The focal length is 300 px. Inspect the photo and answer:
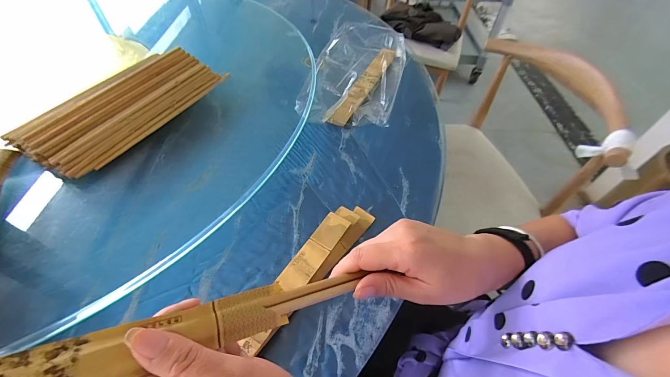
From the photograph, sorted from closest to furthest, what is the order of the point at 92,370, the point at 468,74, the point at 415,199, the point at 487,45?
1. the point at 92,370
2. the point at 415,199
3. the point at 487,45
4. the point at 468,74

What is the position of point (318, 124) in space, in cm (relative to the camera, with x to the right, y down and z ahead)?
(-2.8, -10.9, 50.2)

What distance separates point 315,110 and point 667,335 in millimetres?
470

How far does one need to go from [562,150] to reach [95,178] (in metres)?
1.895

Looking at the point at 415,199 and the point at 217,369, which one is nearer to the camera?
the point at 217,369

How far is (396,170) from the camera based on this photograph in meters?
0.444

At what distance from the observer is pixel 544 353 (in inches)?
7.66

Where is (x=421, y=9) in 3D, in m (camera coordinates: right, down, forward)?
(0.378, -0.778, 1.287)

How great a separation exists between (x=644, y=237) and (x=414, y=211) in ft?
0.739

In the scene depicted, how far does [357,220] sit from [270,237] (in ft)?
0.363

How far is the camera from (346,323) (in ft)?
1.022

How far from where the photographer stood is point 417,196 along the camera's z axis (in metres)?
0.419

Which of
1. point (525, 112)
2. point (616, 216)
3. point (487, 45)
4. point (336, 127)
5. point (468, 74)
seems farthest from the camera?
point (468, 74)

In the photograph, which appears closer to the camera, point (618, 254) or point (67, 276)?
point (618, 254)

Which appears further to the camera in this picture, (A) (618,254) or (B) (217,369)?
(A) (618,254)

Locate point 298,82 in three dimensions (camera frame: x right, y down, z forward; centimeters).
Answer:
(-7.8, -22.4, 62.6)

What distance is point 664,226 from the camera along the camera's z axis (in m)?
0.196

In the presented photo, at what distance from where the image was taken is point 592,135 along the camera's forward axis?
157.4 cm

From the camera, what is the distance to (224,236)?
0.372 m

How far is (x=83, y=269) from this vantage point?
310 millimetres

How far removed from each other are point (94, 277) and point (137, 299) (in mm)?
47

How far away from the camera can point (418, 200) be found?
0.414 m

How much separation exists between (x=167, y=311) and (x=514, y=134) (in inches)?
70.01
